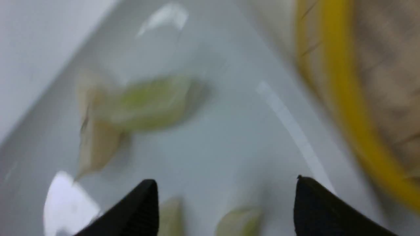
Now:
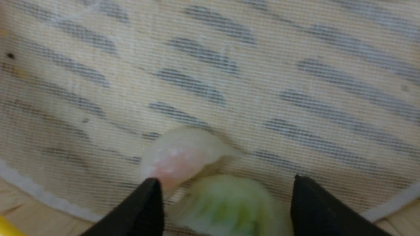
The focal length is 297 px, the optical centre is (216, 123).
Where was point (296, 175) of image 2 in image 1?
on the gripper
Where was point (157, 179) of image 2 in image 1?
on the gripper
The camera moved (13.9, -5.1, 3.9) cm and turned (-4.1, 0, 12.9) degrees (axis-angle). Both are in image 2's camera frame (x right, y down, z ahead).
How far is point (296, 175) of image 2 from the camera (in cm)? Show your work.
Match in image 1: it moves with the camera, so can't triangulate
Depth by eye ≈ 11.4 cm
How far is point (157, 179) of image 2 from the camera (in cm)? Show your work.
Match in image 1: it moves with the camera, so can't triangulate
Depth by eye ≈ 11.4 cm
